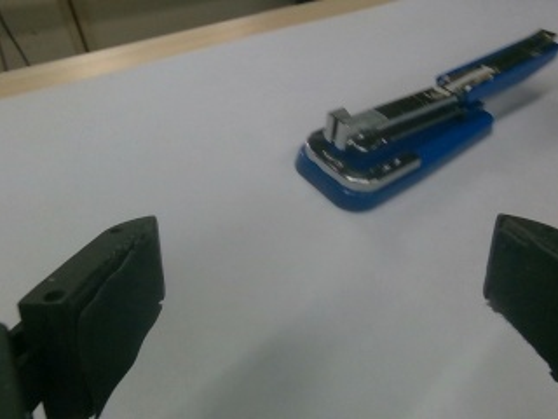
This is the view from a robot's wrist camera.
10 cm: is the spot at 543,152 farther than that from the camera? yes
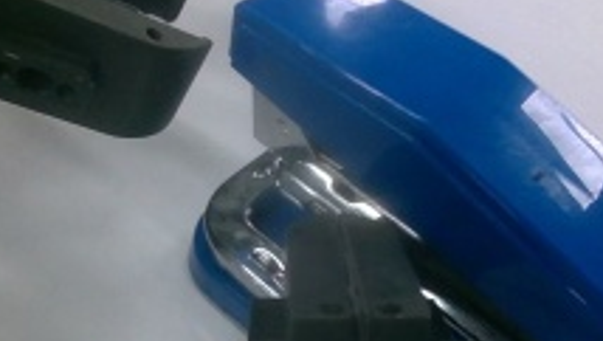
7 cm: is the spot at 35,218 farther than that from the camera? yes
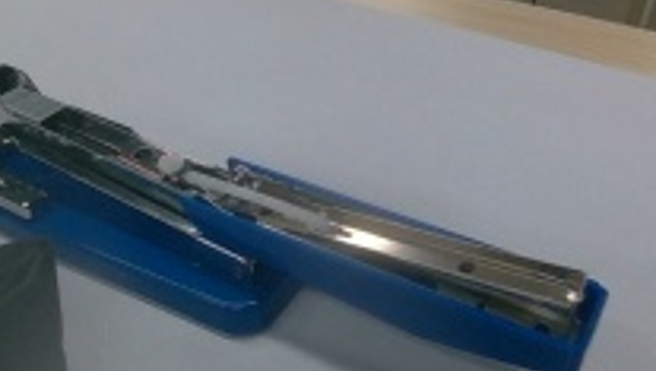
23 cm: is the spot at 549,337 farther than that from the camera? no
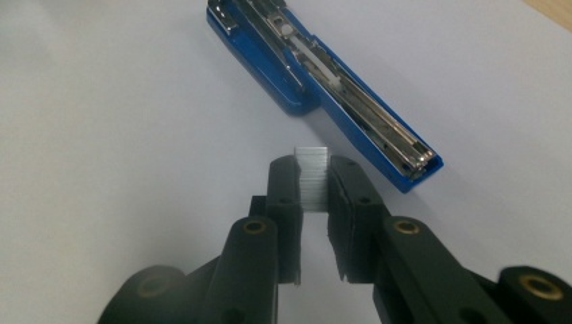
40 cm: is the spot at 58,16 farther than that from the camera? no
